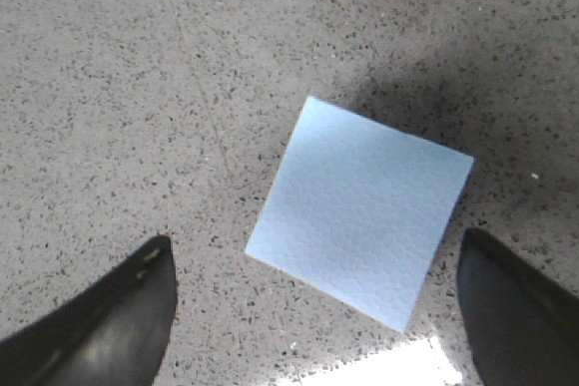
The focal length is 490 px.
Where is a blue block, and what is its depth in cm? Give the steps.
Pixel: (357, 208)
Endpoints: (276, 179), (438, 245)
Span in the image = √((438 − 276)² + (245 − 179)²) = 175 px
True span ≈ 5.8 cm
Depth = focal length × true span / span in the image = 490 × 5.8 / 175 = 16.2 cm
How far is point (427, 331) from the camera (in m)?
0.210
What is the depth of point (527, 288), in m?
0.087
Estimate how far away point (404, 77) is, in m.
0.226
